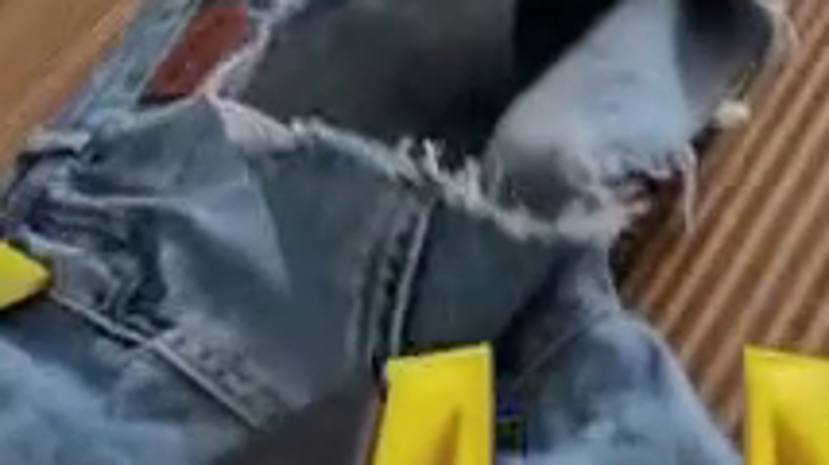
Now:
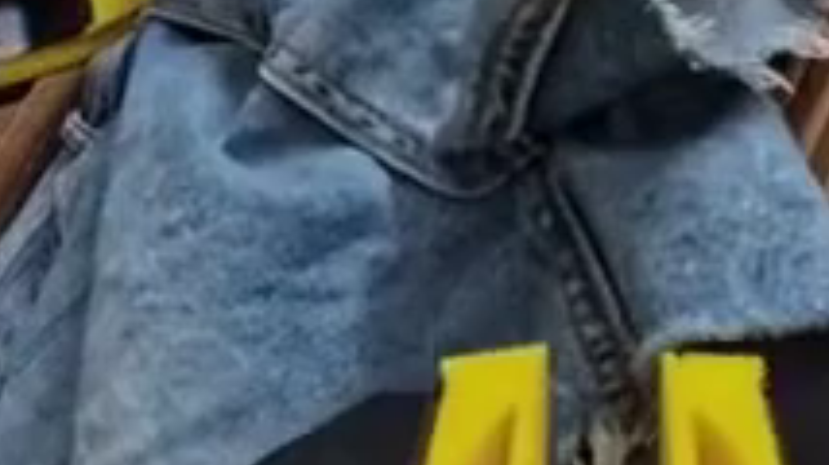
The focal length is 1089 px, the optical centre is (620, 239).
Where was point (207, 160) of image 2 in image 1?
moved
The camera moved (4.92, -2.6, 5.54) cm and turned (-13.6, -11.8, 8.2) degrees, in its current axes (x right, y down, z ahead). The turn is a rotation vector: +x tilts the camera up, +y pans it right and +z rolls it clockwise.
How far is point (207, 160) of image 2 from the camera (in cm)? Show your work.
Same point in image 1: it moved, so can't triangulate
Depth by eye ≈ 32.8 cm
